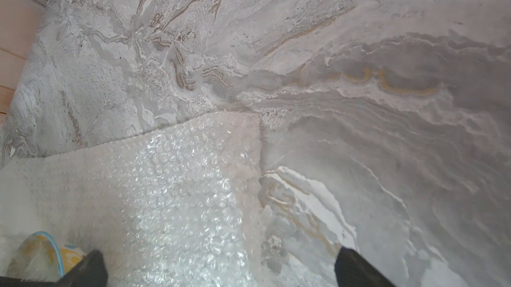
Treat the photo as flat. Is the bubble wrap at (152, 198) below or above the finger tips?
above
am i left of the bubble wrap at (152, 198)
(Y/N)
N
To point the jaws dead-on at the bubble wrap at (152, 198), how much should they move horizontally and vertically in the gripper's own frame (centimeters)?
7.0 left; 7.3 down
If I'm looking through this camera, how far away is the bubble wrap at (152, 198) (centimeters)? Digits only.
23.1
